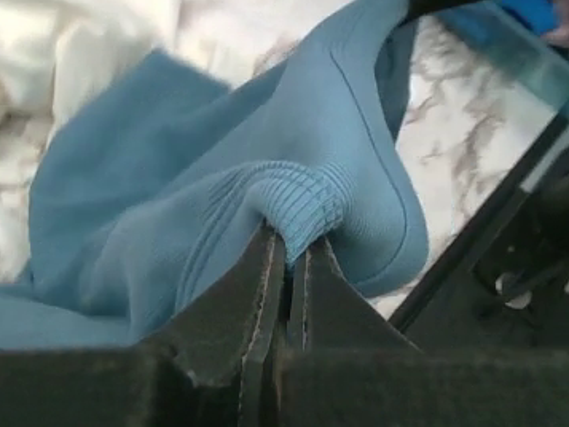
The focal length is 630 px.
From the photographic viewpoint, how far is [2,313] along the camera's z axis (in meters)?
0.325

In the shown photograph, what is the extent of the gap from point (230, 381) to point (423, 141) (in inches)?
19.50

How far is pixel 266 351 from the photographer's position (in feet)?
0.265

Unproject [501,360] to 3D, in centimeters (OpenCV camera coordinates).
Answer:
(1.2, 0.8, 3.4)

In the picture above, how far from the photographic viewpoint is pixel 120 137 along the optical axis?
1.314 ft

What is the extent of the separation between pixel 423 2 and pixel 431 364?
26.7cm

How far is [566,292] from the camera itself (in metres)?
0.514

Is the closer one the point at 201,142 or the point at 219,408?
the point at 219,408

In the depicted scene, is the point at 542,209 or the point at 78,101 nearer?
the point at 78,101

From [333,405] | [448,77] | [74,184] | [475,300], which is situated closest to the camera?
[333,405]

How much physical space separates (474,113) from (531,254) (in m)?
0.143

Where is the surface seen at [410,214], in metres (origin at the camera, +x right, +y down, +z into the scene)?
(0.031, 0.000, 0.154)

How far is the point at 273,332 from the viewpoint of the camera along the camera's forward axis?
0.290 ft

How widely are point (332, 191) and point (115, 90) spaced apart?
0.978 ft

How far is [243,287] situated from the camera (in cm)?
10.6

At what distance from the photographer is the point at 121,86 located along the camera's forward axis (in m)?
0.400

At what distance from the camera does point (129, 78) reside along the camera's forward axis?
1.320 ft

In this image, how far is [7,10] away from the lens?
363 millimetres

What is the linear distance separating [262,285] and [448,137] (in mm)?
474

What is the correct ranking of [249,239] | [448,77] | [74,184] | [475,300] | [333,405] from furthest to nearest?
[448,77] > [475,300] > [74,184] > [249,239] > [333,405]

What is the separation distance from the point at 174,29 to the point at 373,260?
1.206 ft

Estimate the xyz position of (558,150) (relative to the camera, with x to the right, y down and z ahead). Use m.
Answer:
(0.266, -0.061, 0.586)

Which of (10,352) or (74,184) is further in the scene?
(74,184)
